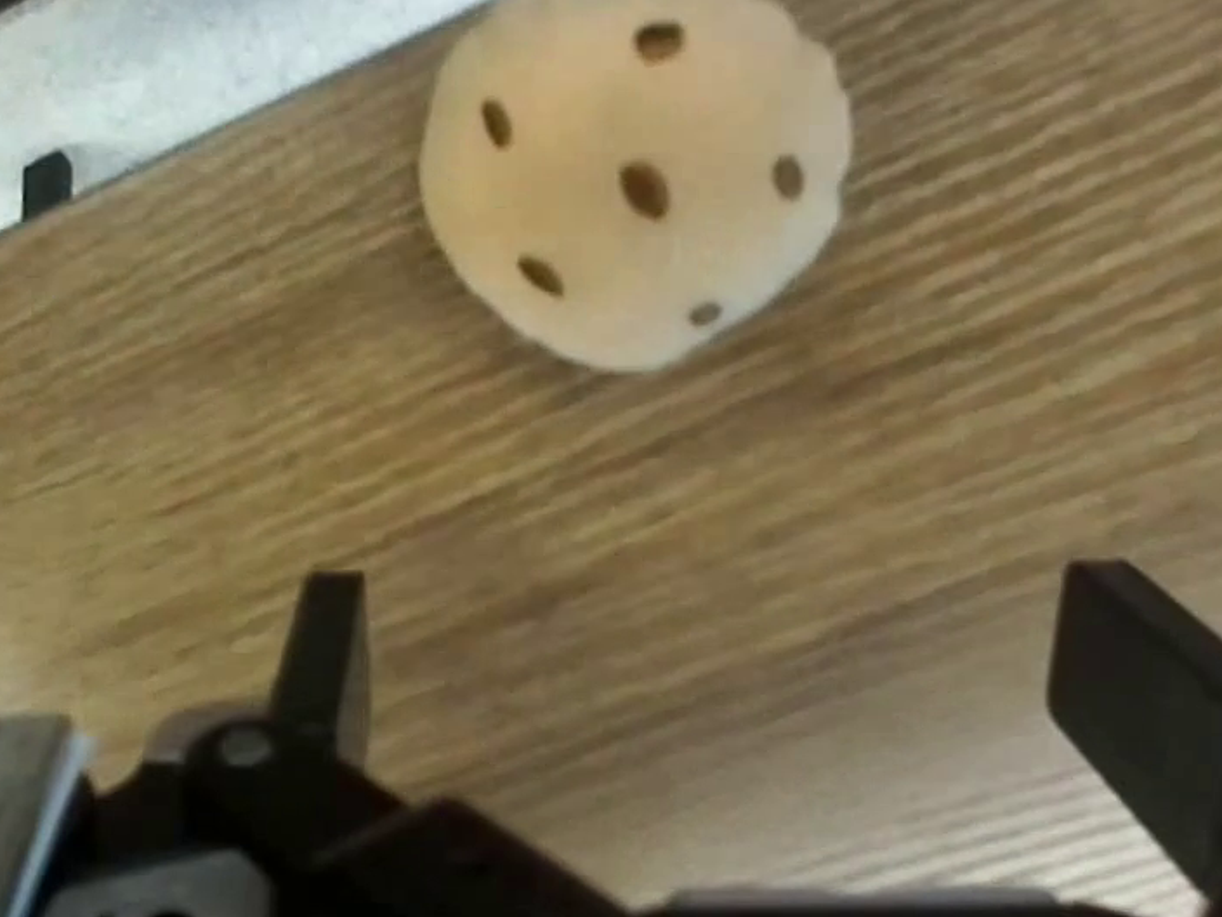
Do you know how wide the plush toy is?
[A] 0.016m
[B] 0.030m
[C] 0.055m
Answer:
[C]
Estimate depth: the plush toy.
[A] 0.163m
[B] 0.082m
Answer:
[A]
